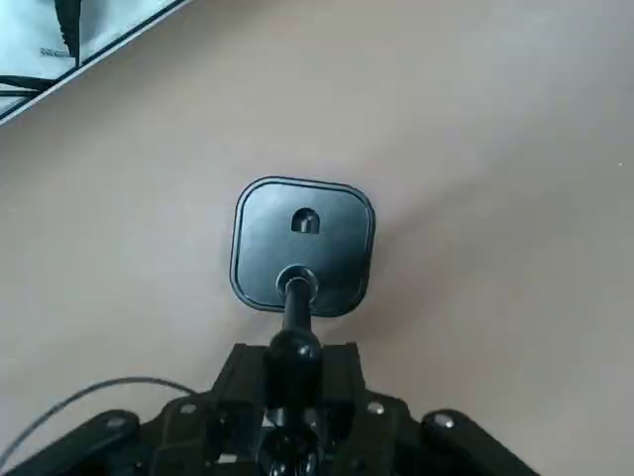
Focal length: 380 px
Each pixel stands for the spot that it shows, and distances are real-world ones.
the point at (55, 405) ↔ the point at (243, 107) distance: 32.8cm.
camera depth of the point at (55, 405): 35.7cm.
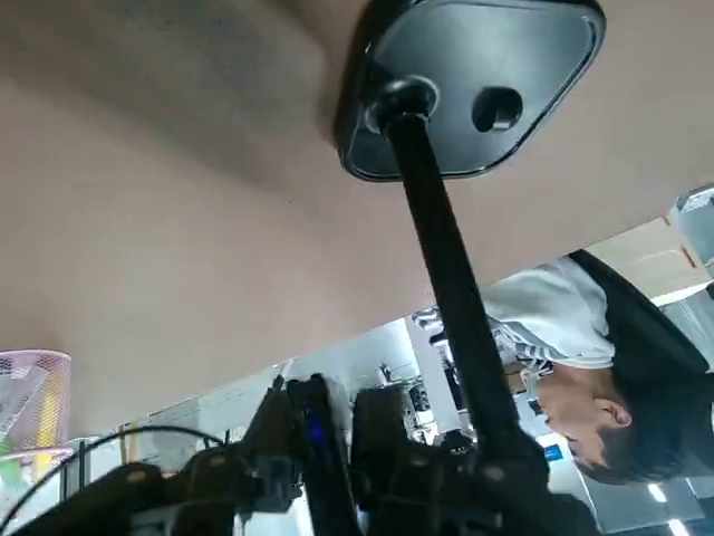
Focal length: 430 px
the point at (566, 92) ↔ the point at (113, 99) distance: 22.6cm.
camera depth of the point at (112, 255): 30.0cm.
